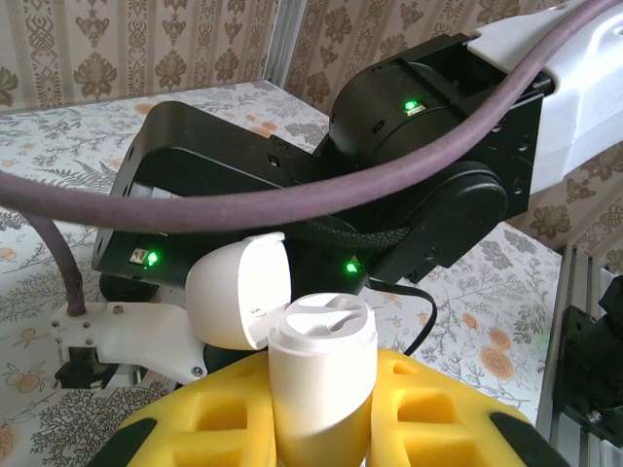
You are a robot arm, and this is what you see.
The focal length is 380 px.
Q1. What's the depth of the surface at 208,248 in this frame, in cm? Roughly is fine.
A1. 14

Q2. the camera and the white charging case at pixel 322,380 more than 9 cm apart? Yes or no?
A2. no

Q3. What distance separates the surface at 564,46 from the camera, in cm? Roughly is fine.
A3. 13

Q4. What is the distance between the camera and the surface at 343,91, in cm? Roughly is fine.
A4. 17

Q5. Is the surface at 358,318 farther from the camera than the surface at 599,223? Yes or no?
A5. no

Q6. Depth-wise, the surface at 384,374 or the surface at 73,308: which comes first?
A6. surface at 384,374

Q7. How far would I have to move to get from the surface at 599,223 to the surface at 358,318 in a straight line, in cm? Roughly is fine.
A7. 77

